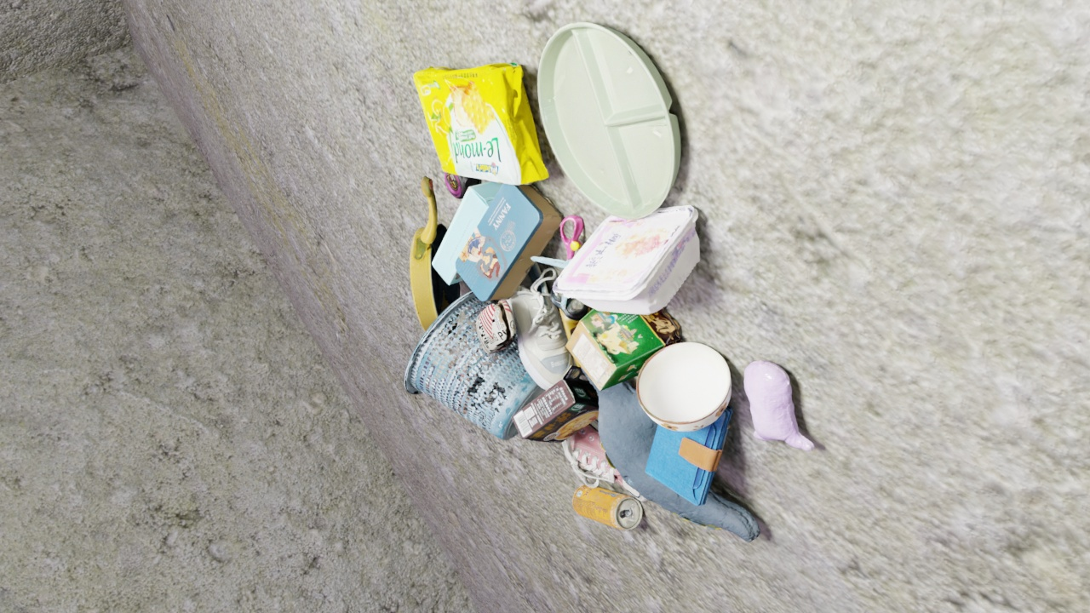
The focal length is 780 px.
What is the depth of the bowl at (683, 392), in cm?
95.3
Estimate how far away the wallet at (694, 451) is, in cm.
100.8
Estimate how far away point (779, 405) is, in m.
0.858
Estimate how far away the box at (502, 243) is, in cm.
111.4
